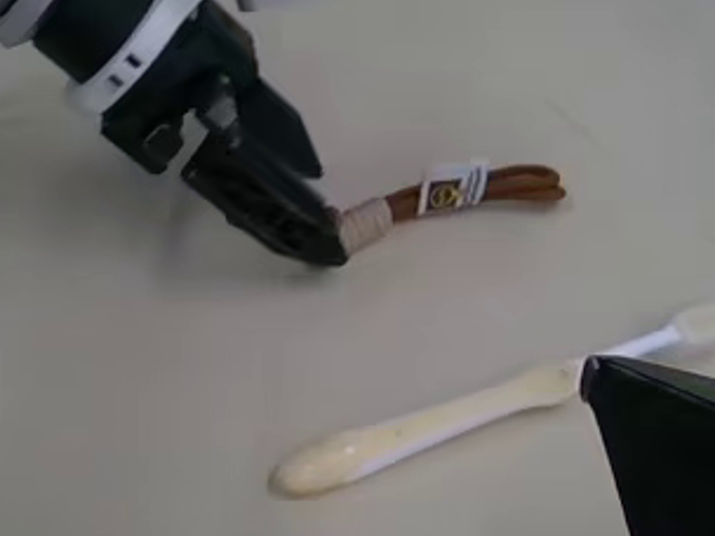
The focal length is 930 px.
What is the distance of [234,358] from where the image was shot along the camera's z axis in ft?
1.11

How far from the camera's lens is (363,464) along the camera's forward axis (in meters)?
0.30

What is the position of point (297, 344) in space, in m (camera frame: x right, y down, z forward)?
(-0.023, 0.028, 0.345)

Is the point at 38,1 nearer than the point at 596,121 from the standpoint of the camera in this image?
Yes

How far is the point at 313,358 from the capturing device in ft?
1.12

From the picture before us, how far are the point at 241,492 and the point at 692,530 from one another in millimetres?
227

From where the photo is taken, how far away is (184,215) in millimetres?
390

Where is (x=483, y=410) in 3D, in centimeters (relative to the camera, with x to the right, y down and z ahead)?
(4.2, 4.8, 32.2)

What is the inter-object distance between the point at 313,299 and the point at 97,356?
86mm

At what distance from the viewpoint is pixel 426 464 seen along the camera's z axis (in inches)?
12.26

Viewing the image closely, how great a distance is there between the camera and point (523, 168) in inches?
16.29

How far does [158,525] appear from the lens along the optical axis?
284 millimetres

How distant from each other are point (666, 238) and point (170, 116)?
217mm

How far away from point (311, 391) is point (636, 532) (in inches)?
9.41

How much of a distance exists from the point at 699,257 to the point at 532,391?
12.0cm

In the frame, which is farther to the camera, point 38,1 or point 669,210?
point 669,210

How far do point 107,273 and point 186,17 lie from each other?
0.11 meters

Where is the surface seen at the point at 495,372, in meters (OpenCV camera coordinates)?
(0.049, 0.038, 0.345)

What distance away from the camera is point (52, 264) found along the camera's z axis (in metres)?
0.36

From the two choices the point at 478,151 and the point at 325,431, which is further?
the point at 478,151

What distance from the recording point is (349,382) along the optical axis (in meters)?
0.33
